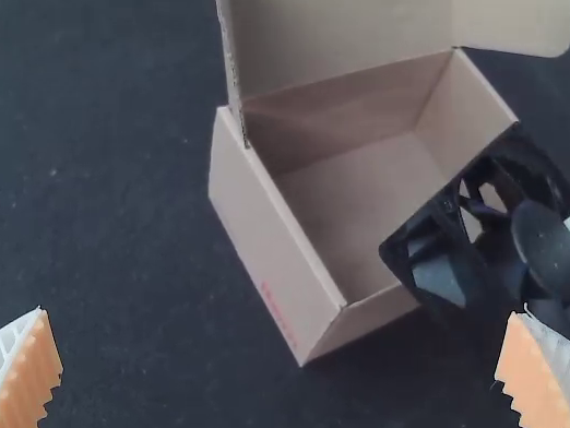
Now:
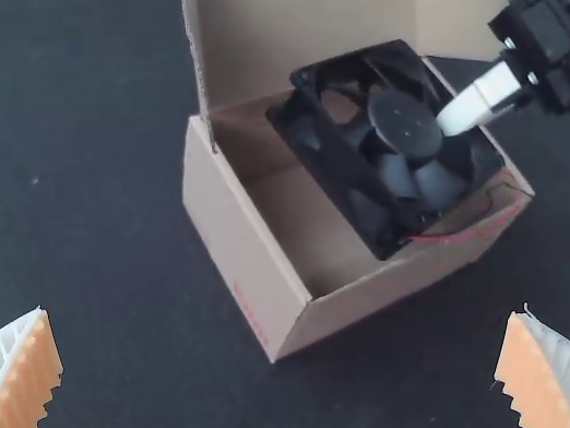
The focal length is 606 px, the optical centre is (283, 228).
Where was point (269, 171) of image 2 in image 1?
[298, 164]
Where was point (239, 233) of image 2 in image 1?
[271, 232]
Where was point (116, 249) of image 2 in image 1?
[137, 244]
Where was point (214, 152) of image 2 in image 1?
[246, 147]
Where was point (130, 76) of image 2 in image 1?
[153, 61]
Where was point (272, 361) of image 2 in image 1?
[300, 365]
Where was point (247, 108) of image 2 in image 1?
[279, 100]
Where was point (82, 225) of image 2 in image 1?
[102, 218]
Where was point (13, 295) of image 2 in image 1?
[28, 292]
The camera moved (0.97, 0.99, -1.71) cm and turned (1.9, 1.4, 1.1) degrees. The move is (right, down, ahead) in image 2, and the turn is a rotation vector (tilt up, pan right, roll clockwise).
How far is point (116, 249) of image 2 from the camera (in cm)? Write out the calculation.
In image 1: (137, 244)
Lens distortion: too large to triangulate
Depth by eye ≈ 37.6 cm
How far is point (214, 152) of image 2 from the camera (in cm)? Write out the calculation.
In image 1: (246, 147)
Lens distortion: small
With the camera's turn undone = (246, 147) rotated by (-1.9, -1.4, -1.1) degrees = (230, 168)
Parallax in x = 230 − 214 = 16 px
Pixels from centre = 230 − 283 = -53 px
Depth = (focal length × move right − pixels from centre × move ahead) ÷ parallax = (606 × 0.97 − (-53) × (-1.71)) ÷ 16 = (587.82 − 90.63) ÷ 16 = 497.19 ÷ 16 = 31.1 cm
